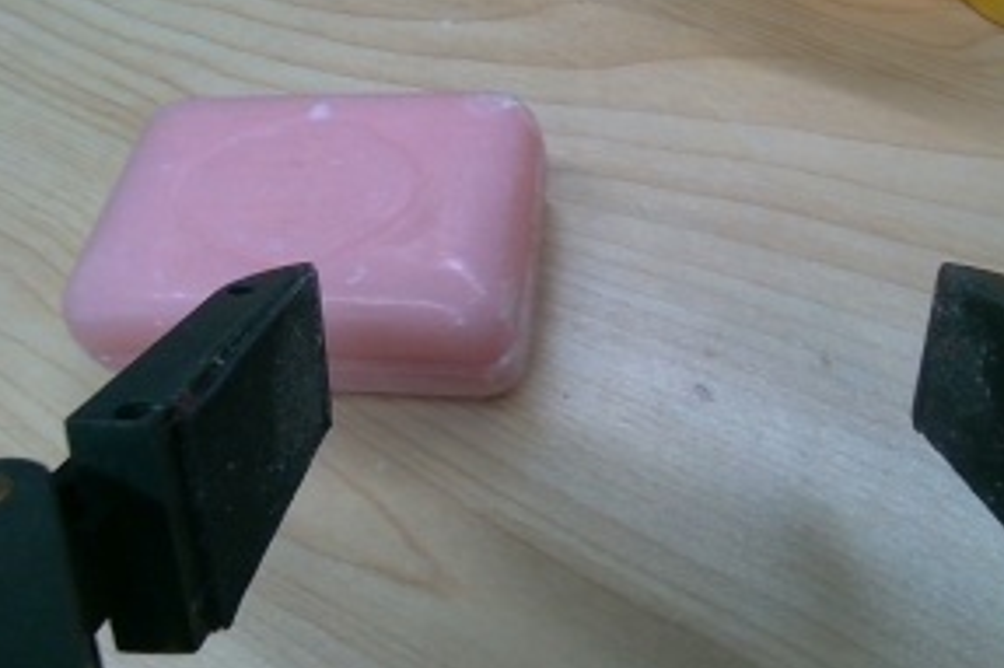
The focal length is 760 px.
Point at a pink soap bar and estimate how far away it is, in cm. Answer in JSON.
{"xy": [383, 187], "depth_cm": 12.8}
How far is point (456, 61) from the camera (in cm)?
18.3
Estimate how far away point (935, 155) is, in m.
0.156
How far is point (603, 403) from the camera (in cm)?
13.4
